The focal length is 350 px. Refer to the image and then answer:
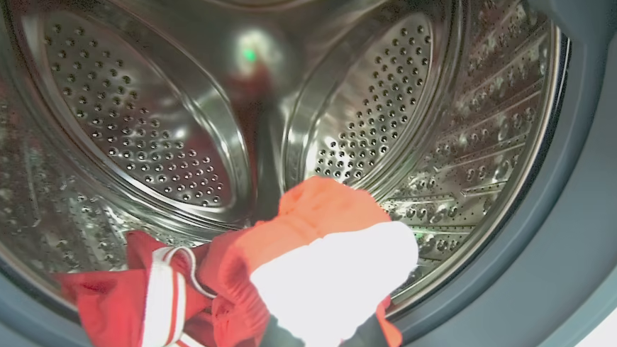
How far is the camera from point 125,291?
194mm

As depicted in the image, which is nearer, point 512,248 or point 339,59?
point 512,248

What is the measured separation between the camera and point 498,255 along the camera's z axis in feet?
0.647

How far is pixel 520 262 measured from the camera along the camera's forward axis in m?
0.178

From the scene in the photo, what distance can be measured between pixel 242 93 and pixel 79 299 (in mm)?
225

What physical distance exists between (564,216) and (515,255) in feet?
0.133

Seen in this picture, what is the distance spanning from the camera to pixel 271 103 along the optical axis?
359mm

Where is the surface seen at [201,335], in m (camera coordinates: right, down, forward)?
(-0.061, 0.092, 0.196)

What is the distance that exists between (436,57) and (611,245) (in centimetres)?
25.2

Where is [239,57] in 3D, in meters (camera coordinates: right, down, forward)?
(-0.064, -0.107, 0.330)

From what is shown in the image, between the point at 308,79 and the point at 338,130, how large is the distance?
2.71 inches

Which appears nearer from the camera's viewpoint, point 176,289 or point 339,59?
point 176,289

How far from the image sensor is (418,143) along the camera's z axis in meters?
0.389

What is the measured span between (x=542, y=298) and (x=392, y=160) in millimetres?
260

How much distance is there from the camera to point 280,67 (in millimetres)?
340

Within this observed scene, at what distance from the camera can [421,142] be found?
38.6 centimetres

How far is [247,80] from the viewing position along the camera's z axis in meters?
0.344

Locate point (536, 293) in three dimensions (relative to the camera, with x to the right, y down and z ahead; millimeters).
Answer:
(115, 61, 165)

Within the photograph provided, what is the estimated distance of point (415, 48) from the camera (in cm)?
34.5

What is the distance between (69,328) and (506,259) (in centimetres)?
24.4

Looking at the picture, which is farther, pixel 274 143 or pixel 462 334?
pixel 274 143
